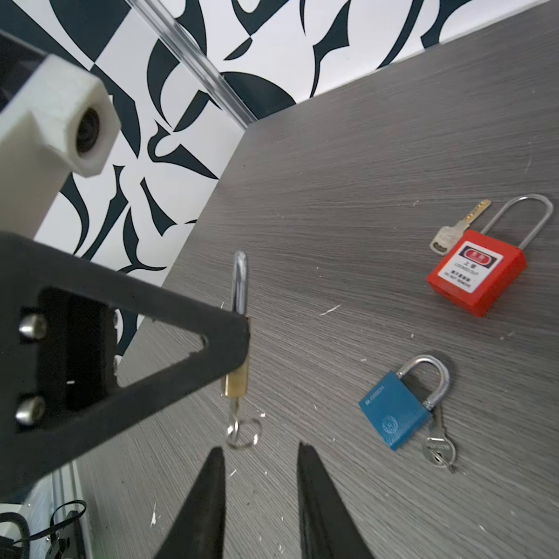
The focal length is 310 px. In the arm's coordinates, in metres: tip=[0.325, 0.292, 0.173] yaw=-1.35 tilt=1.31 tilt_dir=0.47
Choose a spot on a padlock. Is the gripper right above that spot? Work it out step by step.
Padlock: pixel (237, 380)
Going straight down, the gripper lands at: (443, 521)
Gap right in the picture ≈ -0.005 m
Gap up in the picture ≈ 0.024 m
Picture right, in the arm's axes = (cos(yaw), sin(yaw)) = (cos(-1.35), sin(-1.35)) = (0.219, -0.976)
Picture up, in the arm's axes = (-sin(yaw), cos(yaw)) = (0.976, 0.219)
Move = gap right · picture right + gap up · picture up = -0.005 · (0.219, -0.976) + 0.024 · (0.976, 0.219) = (0.022, 0.010) m
Goal = tip + move = (0.325, 0.292) + (0.022, 0.010) = (0.347, 0.302) m
Length of the move = √(0.022² + 0.010²) = 0.024 m
Lined up (within 0.02 m)? 0.024 ≥ 0.02, so no
